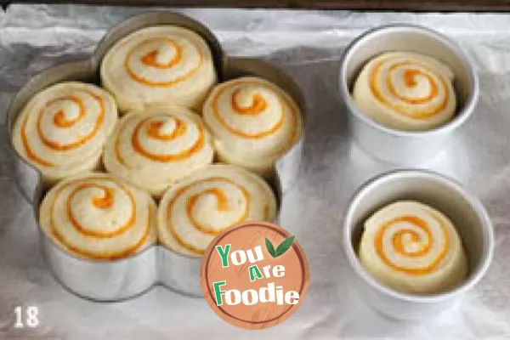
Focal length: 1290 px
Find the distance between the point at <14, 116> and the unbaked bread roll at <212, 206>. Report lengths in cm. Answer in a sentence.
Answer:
Measured point to point, the point at <14, 116> and the unbaked bread roll at <212, 206> are 15.8 centimeters apart.
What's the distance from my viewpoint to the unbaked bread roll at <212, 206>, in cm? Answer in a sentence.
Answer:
The scene depth at the unbaked bread roll at <212, 206> is 82.7 centimeters.
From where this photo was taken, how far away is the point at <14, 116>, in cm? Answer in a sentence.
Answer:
The camera is separated from the point at <14, 116> by 87.9 centimeters.
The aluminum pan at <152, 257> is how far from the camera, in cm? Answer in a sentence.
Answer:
The distance from the camera to the aluminum pan at <152, 257> is 82.4 centimeters.
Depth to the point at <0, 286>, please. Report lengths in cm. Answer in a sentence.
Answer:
From the lens, the point at <0, 286> is about 84.9 centimeters away.
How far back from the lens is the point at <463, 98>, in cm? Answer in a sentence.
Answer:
Along the camera's viewing axis, the point at <463, 98> is 91.4 centimeters out.
